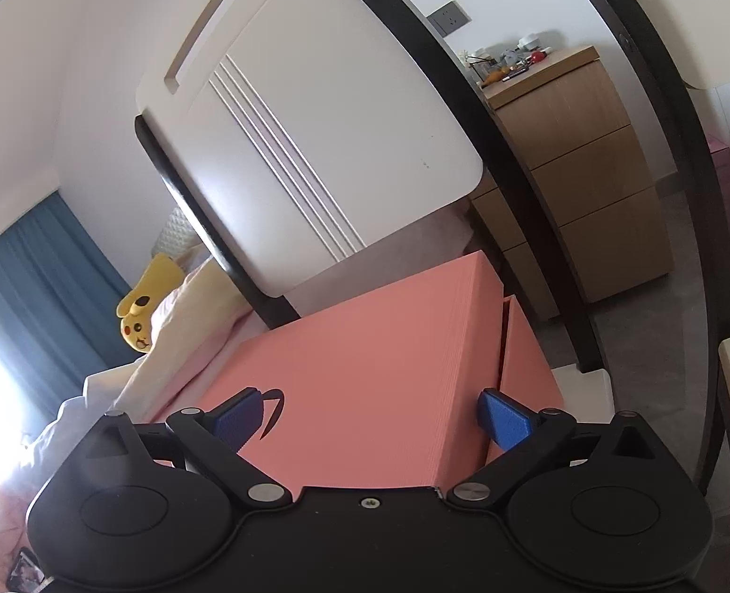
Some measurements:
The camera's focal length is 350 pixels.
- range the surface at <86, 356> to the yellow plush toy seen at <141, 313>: 1730 mm
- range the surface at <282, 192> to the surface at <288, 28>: 147 mm
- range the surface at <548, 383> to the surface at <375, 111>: 224 mm
